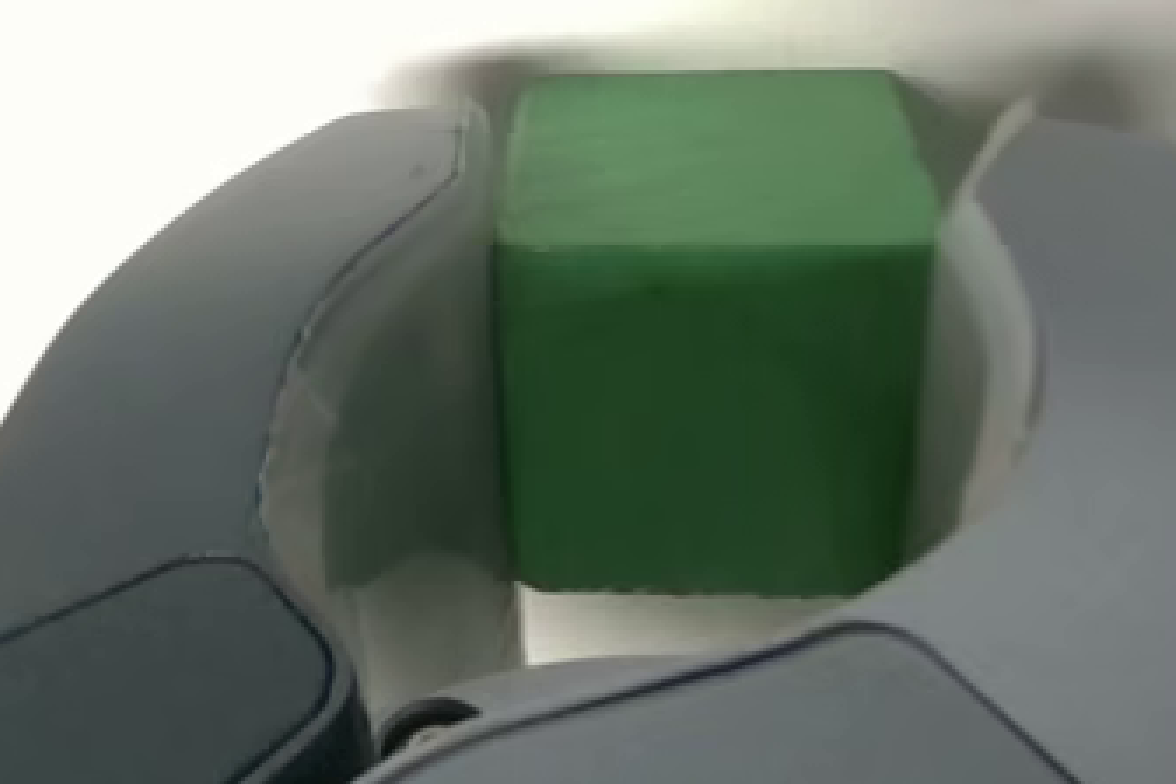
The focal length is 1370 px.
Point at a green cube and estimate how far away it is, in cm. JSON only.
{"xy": [715, 243], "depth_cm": 11.3}
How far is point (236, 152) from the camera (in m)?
0.16
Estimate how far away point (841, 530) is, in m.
0.12
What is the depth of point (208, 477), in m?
0.08
